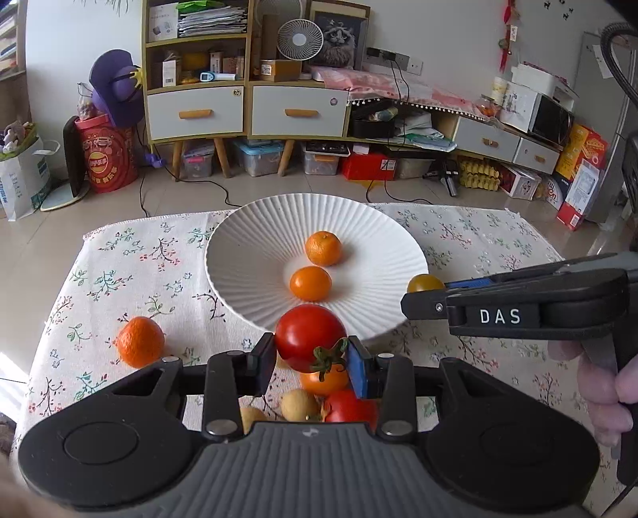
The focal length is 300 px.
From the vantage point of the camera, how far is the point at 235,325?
9.97 inches

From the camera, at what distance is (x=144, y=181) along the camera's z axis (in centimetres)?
108.5

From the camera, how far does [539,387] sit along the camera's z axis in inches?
8.71

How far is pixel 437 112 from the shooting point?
3.794ft

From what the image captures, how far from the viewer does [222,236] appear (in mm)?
282

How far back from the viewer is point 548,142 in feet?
4.058

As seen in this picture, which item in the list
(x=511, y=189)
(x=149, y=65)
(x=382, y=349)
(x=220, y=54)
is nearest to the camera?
(x=382, y=349)

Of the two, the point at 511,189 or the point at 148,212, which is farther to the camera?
the point at 511,189

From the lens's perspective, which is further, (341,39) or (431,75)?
(431,75)

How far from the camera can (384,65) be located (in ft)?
3.674

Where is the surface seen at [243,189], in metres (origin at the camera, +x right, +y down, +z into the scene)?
(-0.256, -0.320, 1.093)

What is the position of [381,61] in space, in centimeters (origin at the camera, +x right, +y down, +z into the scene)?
(33.3, -98.8, 110.4)

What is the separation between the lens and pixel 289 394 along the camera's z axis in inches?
7.66

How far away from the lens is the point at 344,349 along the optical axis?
13.7cm

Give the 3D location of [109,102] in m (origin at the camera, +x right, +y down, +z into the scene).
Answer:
(-0.751, -0.639, 0.784)

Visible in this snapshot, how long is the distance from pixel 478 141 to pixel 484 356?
134.0cm

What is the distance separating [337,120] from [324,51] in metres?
0.373

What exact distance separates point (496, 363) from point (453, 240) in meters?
0.206

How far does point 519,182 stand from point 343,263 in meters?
1.658

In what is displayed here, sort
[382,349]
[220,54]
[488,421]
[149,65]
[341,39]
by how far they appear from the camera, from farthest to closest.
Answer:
[341,39] → [220,54] → [149,65] → [382,349] → [488,421]

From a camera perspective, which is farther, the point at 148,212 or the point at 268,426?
the point at 148,212

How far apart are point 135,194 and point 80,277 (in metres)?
0.917

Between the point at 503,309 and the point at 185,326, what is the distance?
24.2 centimetres
